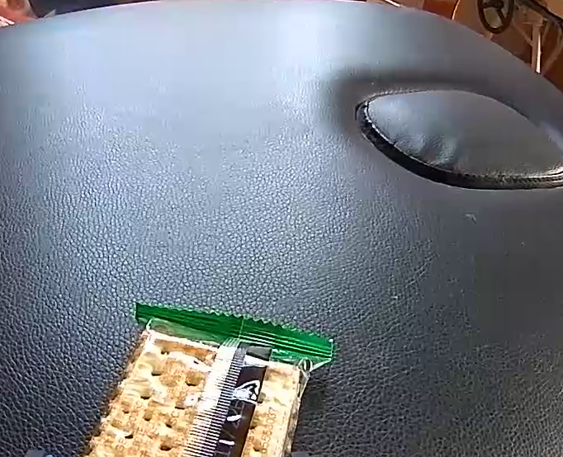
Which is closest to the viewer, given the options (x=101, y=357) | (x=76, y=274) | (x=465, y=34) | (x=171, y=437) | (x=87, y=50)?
(x=171, y=437)

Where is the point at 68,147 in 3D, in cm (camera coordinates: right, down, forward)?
(-10.9, -4.6, 25.0)

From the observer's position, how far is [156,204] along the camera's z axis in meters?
0.220

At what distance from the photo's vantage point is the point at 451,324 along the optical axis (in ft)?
0.623

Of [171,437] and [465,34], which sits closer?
[171,437]

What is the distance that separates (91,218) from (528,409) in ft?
0.631

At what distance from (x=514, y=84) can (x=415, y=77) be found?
0.380 ft

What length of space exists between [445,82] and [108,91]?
0.829 feet

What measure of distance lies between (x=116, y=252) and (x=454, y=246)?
14.9 centimetres

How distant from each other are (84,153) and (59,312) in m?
0.107

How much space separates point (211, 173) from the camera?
0.796 feet

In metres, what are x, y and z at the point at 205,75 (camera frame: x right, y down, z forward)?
(-0.046, -0.103, 0.328)

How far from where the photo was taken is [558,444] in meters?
0.154

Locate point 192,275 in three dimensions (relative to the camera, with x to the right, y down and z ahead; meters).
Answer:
(-0.033, 0.018, 0.190)

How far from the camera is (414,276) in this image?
0.207 m

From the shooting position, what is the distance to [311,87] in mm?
332

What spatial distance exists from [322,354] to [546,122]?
0.329 m

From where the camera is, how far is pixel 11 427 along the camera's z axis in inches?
5.16

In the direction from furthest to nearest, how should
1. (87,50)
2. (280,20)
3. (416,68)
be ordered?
1. (280,20)
2. (416,68)
3. (87,50)

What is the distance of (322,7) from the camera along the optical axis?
0.487 meters

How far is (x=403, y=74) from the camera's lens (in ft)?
1.241

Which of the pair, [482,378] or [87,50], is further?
[87,50]

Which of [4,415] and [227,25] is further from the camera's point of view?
[227,25]
